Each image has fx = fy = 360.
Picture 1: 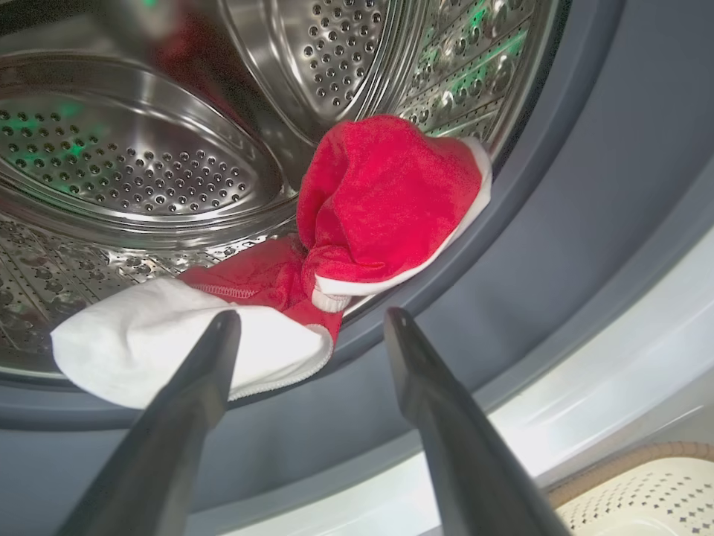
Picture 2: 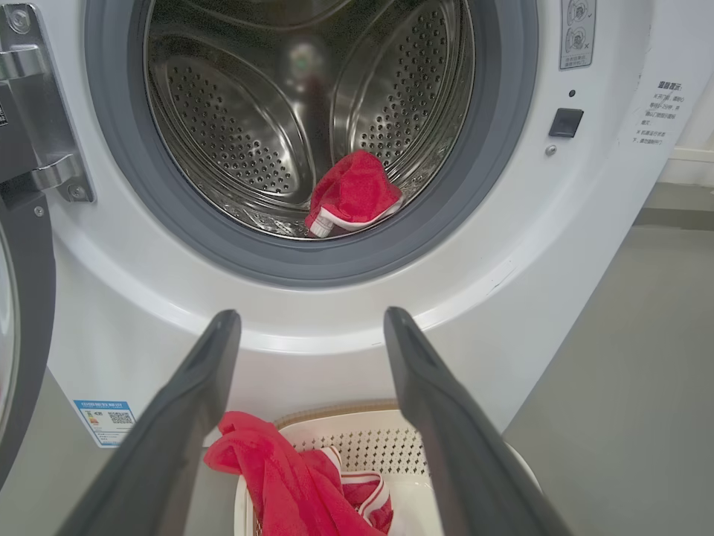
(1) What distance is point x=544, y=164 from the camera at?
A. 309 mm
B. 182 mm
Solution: A
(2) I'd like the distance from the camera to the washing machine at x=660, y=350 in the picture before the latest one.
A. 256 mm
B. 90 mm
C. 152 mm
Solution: C
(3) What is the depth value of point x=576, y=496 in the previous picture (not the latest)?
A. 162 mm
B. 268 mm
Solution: B
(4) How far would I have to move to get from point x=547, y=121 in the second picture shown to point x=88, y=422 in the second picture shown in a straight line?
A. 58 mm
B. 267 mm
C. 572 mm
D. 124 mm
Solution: C
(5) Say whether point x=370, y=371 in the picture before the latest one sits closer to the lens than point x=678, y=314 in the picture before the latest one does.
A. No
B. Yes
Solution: A
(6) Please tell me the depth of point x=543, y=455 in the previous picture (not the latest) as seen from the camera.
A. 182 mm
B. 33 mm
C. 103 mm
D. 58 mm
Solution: A
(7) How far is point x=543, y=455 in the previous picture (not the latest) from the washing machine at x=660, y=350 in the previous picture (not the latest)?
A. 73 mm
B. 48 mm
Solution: A
